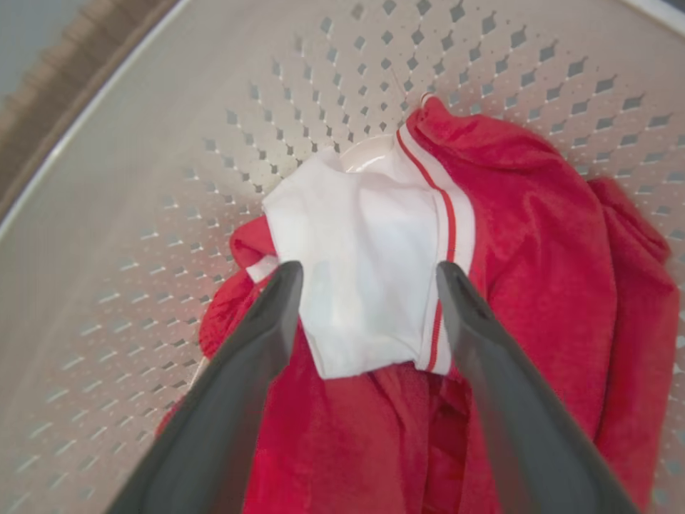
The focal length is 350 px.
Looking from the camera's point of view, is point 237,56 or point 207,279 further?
point 207,279

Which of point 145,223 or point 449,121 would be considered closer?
point 145,223

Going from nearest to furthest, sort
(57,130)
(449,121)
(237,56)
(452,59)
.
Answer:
(57,130)
(237,56)
(452,59)
(449,121)

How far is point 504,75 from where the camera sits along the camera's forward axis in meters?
0.14

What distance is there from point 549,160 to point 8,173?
0.633ft

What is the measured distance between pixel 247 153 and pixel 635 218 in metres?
0.18

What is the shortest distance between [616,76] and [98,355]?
228mm

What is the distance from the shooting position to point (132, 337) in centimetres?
16.4

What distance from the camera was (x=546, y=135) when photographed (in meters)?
0.16

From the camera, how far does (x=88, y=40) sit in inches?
3.58

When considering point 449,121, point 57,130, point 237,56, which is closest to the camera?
point 57,130

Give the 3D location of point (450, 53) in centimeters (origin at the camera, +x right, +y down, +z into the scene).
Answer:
(4.8, -9.0, 14.7)

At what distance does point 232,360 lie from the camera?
0.245ft

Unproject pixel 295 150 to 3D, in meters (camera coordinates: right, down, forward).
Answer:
(-0.024, -0.056, 0.186)

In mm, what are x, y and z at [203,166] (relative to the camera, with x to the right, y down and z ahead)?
(-56, -37, 148)

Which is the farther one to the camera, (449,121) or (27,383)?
(449,121)

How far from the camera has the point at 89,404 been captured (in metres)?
0.15

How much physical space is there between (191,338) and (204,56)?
145mm

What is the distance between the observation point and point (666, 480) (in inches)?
4.34

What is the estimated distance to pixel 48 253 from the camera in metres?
0.11

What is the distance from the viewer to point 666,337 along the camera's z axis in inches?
4.97

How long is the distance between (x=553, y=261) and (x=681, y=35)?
90mm
